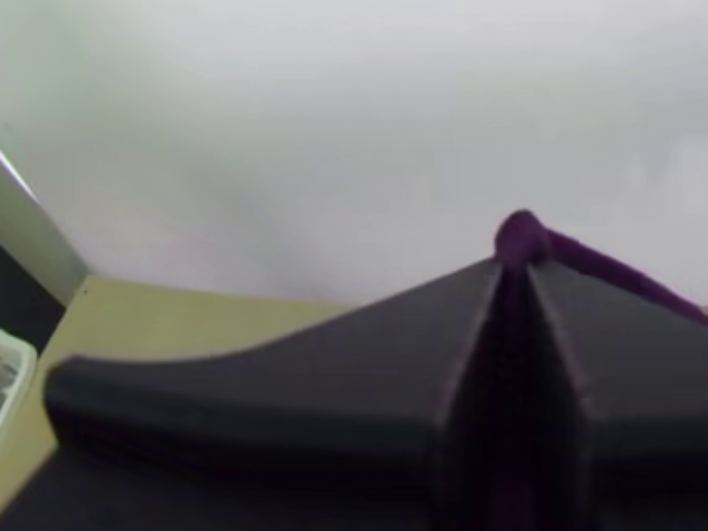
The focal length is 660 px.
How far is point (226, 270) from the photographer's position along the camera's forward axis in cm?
94.2

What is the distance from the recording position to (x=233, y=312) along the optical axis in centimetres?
65.9

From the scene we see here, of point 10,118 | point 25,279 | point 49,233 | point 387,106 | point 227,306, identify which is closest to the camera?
point 387,106

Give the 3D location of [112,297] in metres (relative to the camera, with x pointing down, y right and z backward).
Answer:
(0.052, -0.302, -0.790)

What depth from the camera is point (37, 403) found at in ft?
2.419

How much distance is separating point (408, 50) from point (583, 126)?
147 mm

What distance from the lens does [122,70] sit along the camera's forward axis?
66.8 cm

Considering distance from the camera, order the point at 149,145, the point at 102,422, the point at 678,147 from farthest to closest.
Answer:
the point at 149,145, the point at 678,147, the point at 102,422

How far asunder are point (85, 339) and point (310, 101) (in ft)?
1.393

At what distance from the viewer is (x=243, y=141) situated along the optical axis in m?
0.673

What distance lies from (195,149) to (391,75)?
29.9 cm

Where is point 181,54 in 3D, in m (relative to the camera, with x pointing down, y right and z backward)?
(-0.191, -0.173, -0.603)

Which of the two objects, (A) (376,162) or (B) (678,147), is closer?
(B) (678,147)

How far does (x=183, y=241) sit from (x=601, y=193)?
605 millimetres

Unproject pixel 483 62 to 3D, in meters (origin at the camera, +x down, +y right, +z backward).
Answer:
(-0.149, 0.094, -0.464)

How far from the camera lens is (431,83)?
502 mm

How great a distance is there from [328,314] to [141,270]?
0.616 m

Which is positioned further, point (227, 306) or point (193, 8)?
point (227, 306)

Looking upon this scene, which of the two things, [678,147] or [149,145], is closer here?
[678,147]

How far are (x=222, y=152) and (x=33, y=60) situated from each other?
0.298 meters

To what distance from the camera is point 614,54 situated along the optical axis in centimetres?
41.0

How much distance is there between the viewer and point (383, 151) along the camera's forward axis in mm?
594

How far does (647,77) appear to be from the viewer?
414mm
